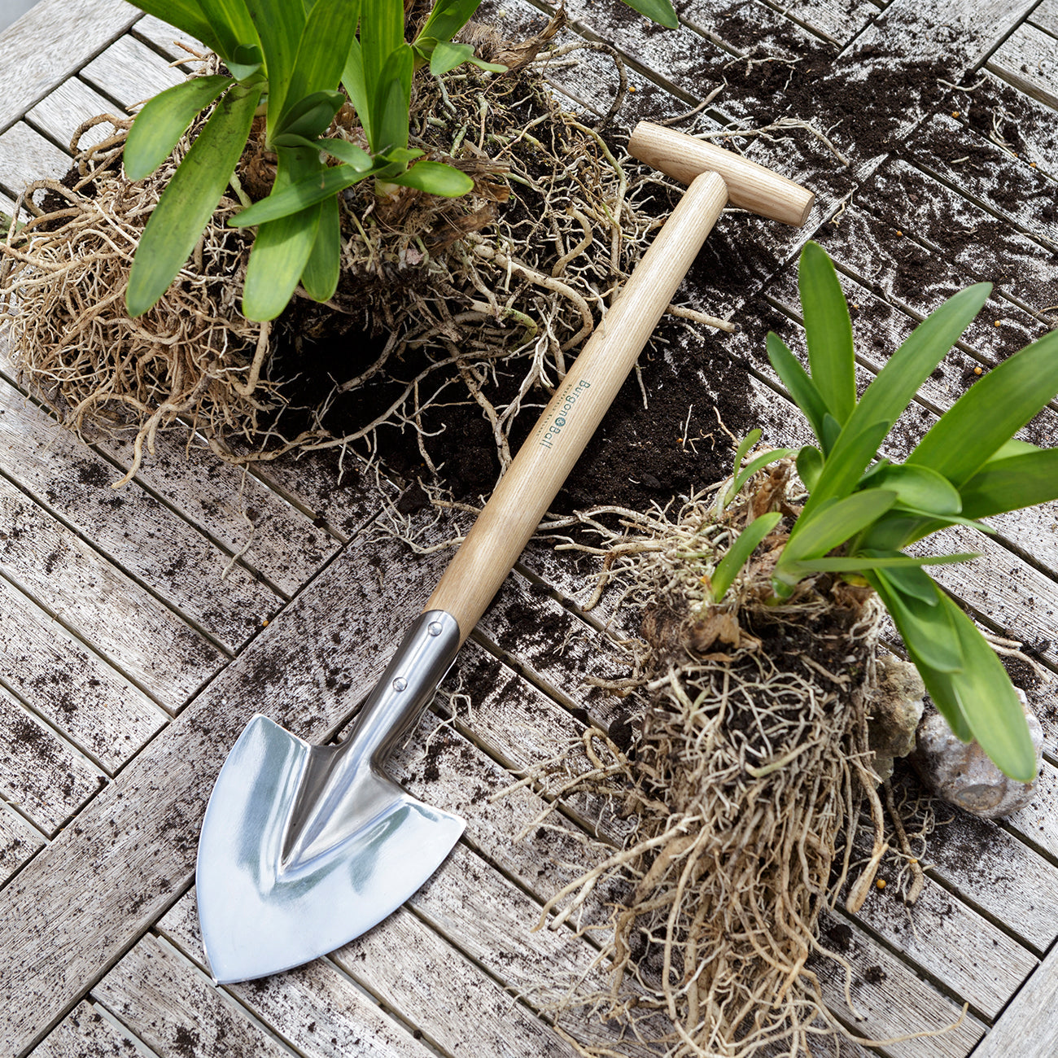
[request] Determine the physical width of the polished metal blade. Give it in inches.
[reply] 5.8
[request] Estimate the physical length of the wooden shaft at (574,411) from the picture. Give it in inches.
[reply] 12.6
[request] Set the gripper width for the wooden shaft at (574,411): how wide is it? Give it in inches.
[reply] 1.3
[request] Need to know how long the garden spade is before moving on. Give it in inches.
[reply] 23.1
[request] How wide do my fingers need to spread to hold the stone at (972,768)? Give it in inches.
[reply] 3.0
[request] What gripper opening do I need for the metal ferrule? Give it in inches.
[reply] 1.3
